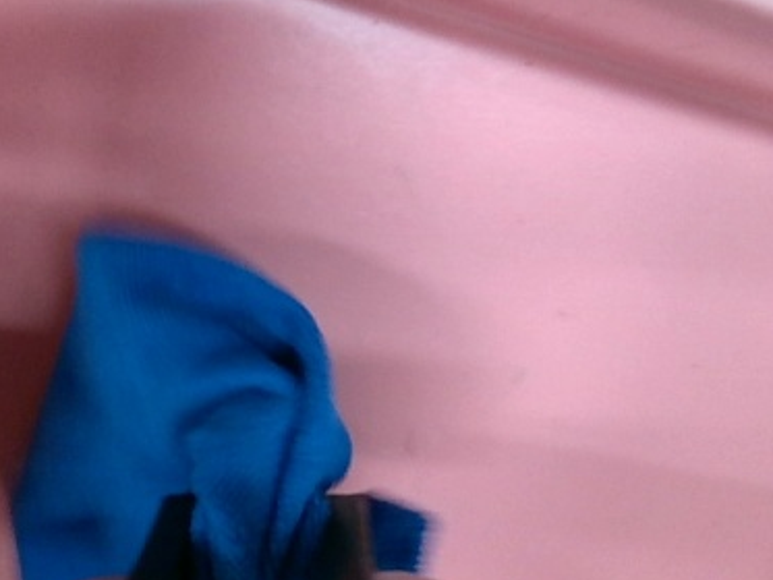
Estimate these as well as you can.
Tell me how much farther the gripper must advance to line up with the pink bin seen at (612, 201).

3.7 cm

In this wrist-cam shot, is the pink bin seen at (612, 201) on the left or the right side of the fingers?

right

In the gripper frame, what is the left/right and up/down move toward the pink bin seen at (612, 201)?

8.3 cm right; 6.7 cm up

